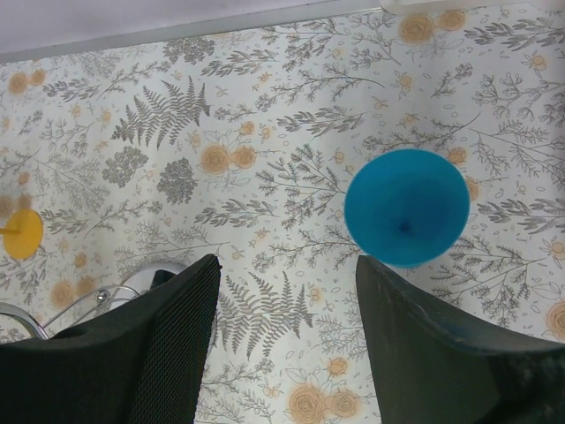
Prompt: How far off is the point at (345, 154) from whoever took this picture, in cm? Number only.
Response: 45.2

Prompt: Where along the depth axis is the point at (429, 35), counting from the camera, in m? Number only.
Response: 0.445

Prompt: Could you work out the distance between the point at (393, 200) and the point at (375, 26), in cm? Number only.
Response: 28.8

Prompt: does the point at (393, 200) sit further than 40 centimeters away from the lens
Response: no

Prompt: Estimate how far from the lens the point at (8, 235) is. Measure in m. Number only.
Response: 0.576

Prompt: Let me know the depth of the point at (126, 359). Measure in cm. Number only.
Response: 6.7

